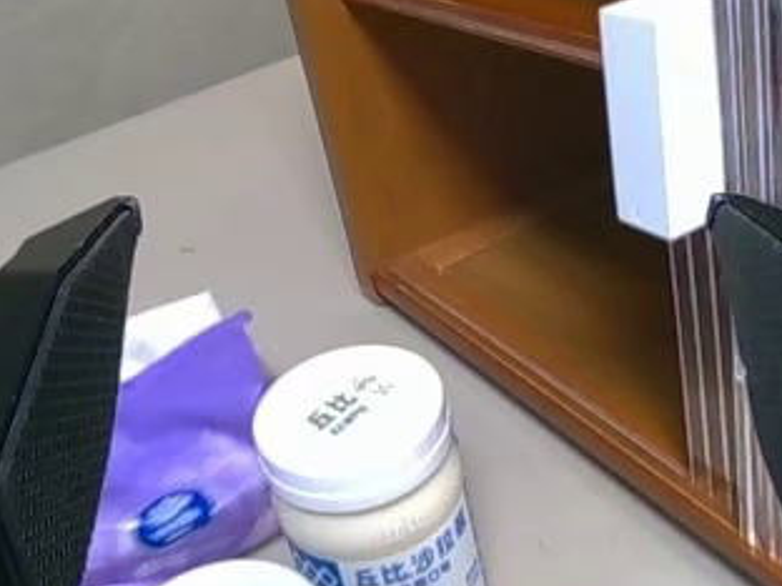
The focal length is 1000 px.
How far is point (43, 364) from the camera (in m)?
0.08
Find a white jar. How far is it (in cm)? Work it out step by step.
Location: (349, 426)
Opposite edges: (284, 532), (462, 490)
Size in pixels = √((462 − 284)² + (532 − 490)²) = 183 px
Physical size ≈ 4.8 cm
Distance from the camera = focal length × physical size ÷ size in pixels = 1000 × 4.8 ÷ 183 = 26.2 cm
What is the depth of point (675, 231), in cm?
23.2
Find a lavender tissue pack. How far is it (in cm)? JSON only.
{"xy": [184, 507], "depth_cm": 31.4}
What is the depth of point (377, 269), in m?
0.45
